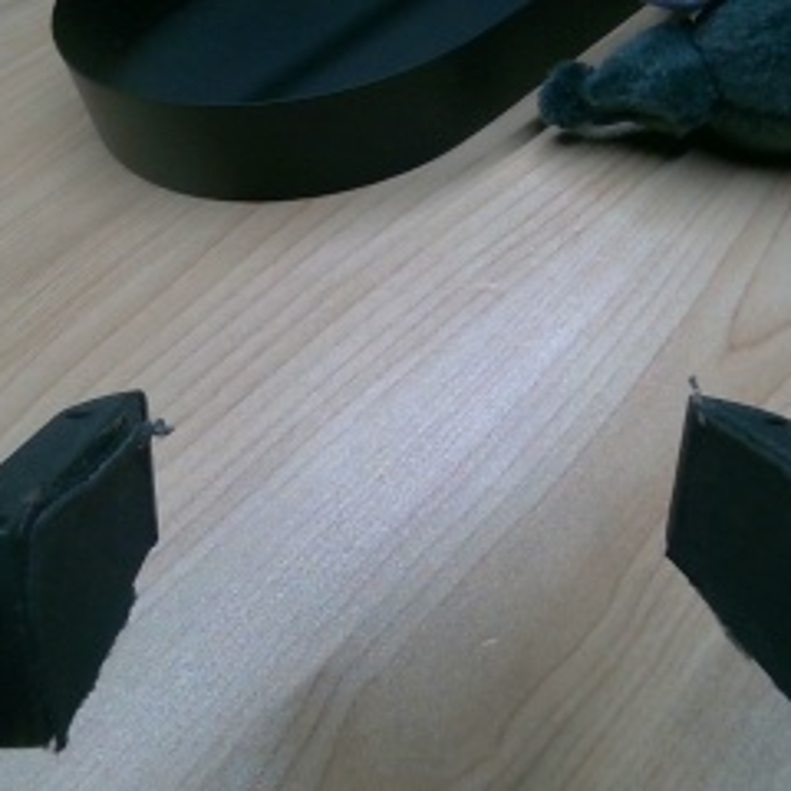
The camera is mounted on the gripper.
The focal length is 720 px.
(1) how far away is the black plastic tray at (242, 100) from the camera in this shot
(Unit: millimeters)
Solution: About 231 mm
